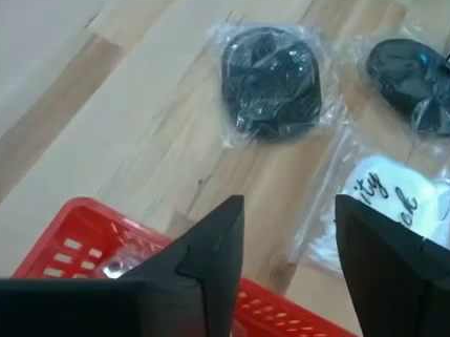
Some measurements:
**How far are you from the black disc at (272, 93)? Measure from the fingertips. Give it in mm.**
It measures 146 mm.

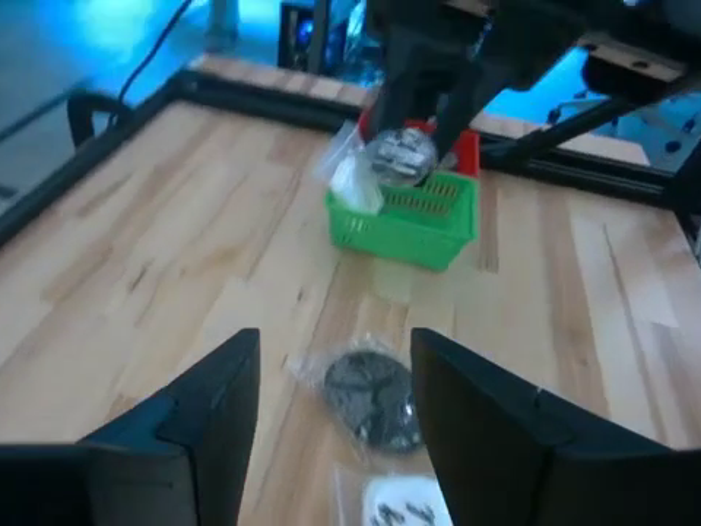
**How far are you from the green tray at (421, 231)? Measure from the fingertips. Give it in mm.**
It measures 371 mm.

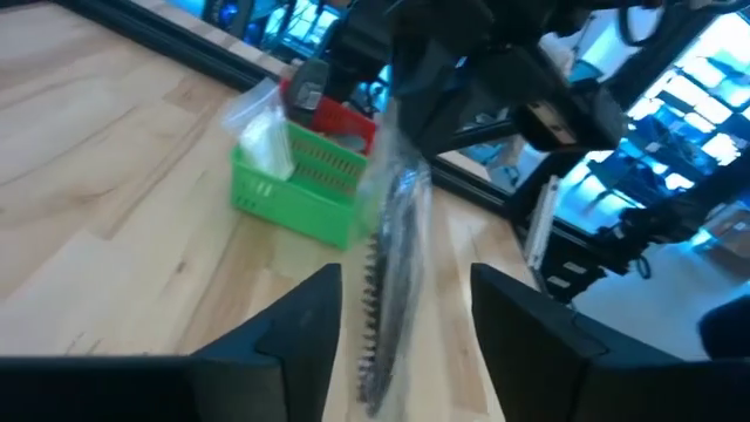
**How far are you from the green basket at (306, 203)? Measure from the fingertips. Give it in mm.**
It measures 253 mm.

